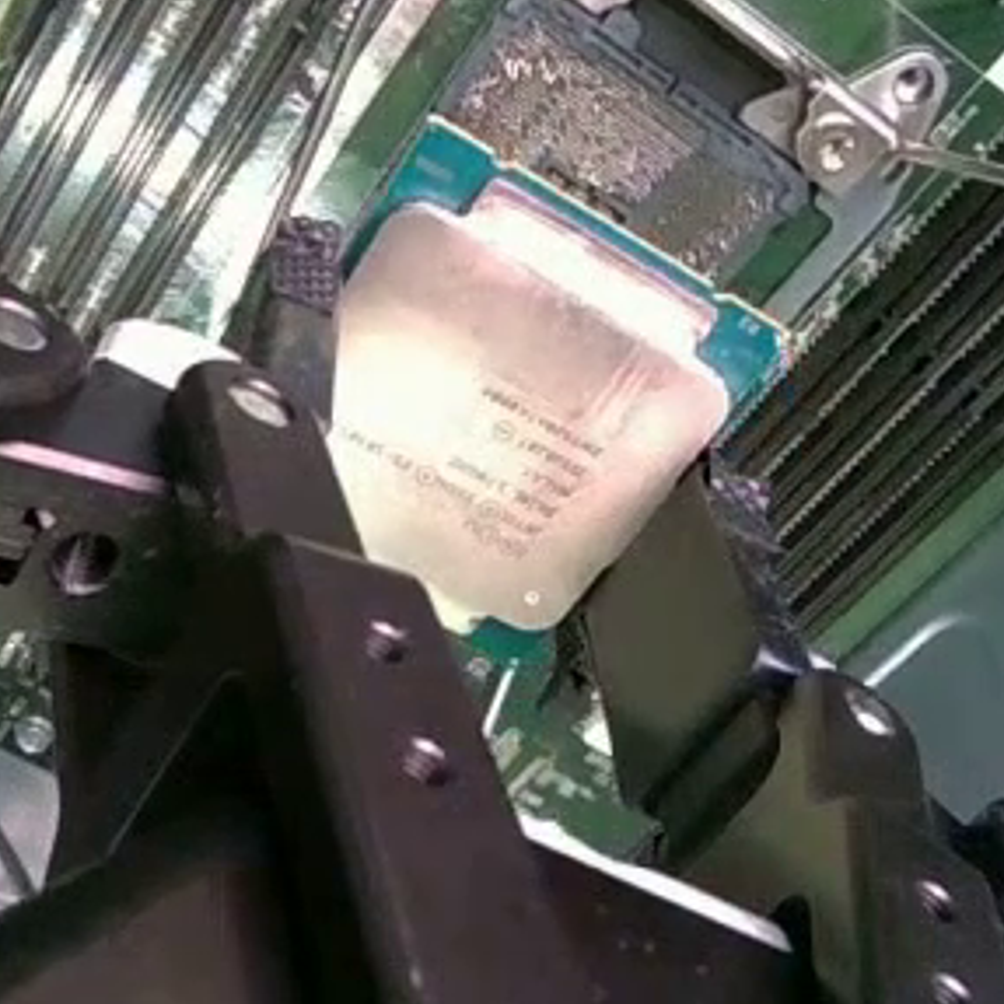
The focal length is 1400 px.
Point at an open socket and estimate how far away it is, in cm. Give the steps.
Location: (652, 82)
Endpoints: (479, 42), (763, 234)
Size in pixels = √((763 - 479)² + (234 - 42)²) = 343 px
Actual size ≈ 5.0 cm
Distance = focal length × actual size / size in pixels = 1400 × 5.0 / 343 = 20.4 cm
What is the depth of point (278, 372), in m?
0.123
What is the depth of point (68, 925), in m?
0.067
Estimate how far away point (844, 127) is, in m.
0.189
